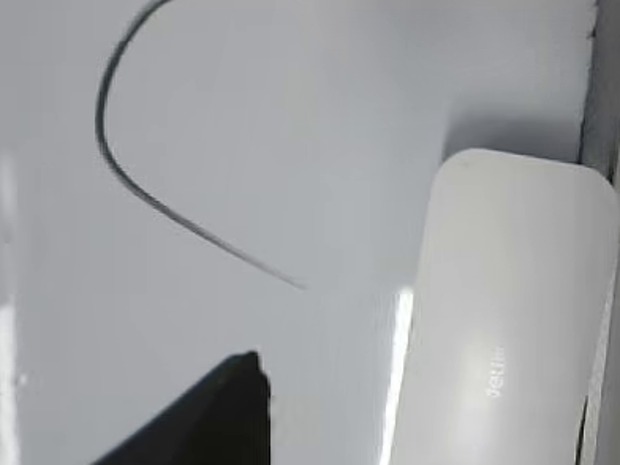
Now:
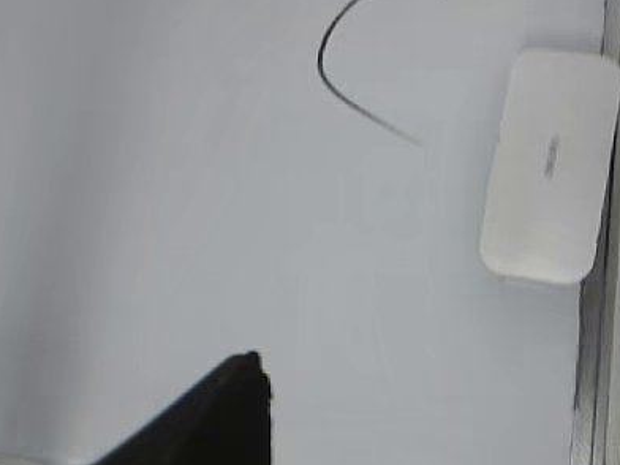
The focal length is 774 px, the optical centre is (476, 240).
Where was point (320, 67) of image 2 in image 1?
[102, 141]
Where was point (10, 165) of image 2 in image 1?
out of view
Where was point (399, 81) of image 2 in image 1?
[243, 172]
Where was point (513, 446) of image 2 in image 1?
out of view
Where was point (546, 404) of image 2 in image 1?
out of view
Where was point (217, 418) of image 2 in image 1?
on the gripper
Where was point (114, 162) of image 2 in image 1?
out of view
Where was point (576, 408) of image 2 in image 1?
out of view
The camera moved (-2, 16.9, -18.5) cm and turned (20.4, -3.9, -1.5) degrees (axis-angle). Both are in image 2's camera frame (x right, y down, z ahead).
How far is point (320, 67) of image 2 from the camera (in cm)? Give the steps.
In image 1: (102, 141)
Lens distortion: small
Without the rotation = (102, 141) rotated by (-20.4, 3.9, 1.5) degrees = (159, 410)
Parallax in y = 410 - 67 = 343 px
Pixels from centre = 410 - 240 = 170 px
Depth = (focal length * move down - pixels from centre * move ahead) / parallax = (774 * 16.9 - 170 * (-18.5)) / 343 = (13080.6 - (-3145)) / 343 = 16225.6 / 343 = 47.3 cm
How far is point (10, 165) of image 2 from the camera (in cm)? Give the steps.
In image 1: out of view, so can't triangulate
Depth ~ 48.1 cm
